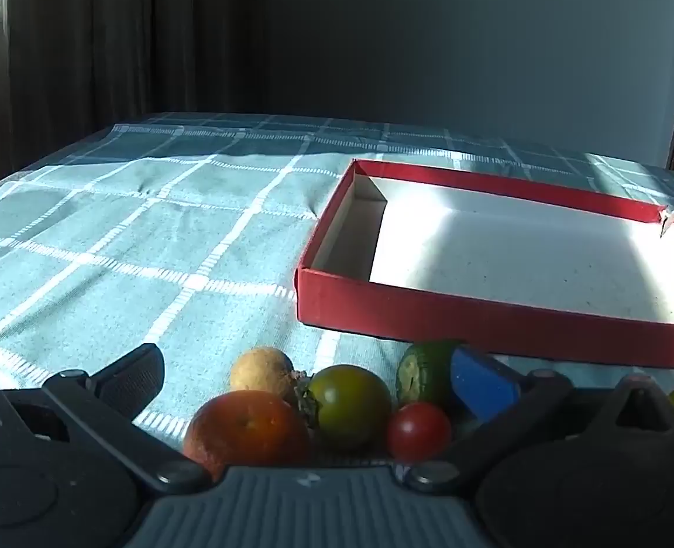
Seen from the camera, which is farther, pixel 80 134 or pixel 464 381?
pixel 80 134

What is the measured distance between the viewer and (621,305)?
0.823ft

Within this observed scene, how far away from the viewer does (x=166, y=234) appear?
0.297 m

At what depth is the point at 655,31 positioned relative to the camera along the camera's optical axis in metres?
0.771

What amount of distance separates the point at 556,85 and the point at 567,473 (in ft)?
3.864

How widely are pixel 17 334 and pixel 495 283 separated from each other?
28.5 cm

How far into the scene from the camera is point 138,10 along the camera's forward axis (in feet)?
2.385

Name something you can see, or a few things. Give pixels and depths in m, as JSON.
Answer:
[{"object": "green tomato", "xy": [350, 406], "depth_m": 0.152}, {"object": "orange-red fruit", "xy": [247, 430], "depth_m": 0.131}, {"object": "small tan round fruit", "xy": [262, 368], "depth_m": 0.164}, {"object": "red cherry tomato", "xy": [418, 431], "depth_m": 0.145}]

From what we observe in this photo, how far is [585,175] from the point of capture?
1.625 feet

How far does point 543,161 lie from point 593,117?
646 mm

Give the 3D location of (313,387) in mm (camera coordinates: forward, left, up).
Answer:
(158, 8, -42)

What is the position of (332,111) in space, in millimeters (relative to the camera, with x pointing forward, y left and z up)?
(1237, 12, 480)

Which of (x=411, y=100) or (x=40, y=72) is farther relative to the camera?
(x=411, y=100)

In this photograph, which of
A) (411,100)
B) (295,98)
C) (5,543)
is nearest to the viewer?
(5,543)

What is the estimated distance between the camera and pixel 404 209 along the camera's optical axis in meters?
0.353

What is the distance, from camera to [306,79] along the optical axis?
3.991 feet

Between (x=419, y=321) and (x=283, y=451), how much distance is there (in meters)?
0.102

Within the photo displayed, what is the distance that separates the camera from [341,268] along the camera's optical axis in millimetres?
271
